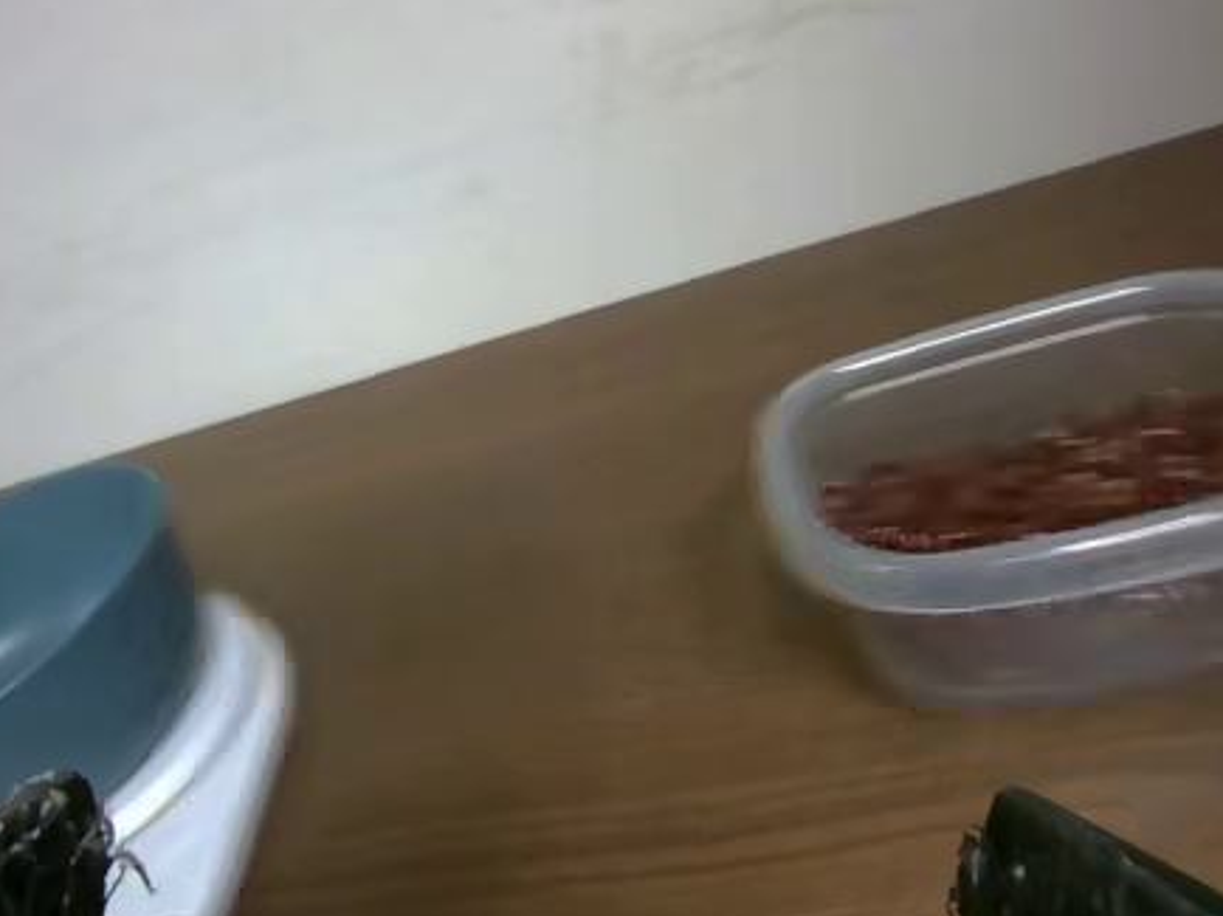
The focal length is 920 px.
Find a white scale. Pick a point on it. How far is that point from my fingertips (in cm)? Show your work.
Where the fingertips would meet: at (545, 827), depth ≈ 9.5 cm
White scale: at (190, 804), depth ≈ 31.1 cm
Ahead = object depth − fingertip depth = 31.1 − 9.5 = 21.6 cm
Right of the fingertips ≈ -12.2 cm
Down from the fingertips ≈ 7.2 cm
Distance = √(ahead² + right² + down²) = √(21.6² + (-12.2)² + 7.2²) = 25.8 cm
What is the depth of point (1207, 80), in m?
0.519
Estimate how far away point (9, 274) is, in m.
0.618
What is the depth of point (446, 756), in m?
0.327
